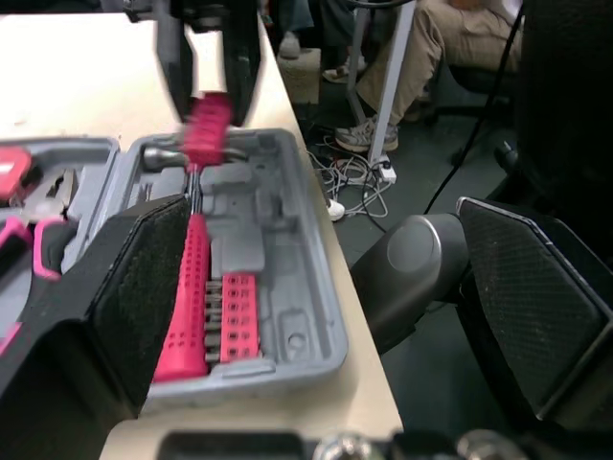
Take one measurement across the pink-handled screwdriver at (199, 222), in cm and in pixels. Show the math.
Real span: about 13.9 cm
Edges: (180, 379), (215, 93)
Span in the image = sqrt((215 - 180)^2 + (379 - 93)^2) = 288 px
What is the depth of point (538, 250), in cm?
6.9
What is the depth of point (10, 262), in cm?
21.5
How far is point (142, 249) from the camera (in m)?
0.069
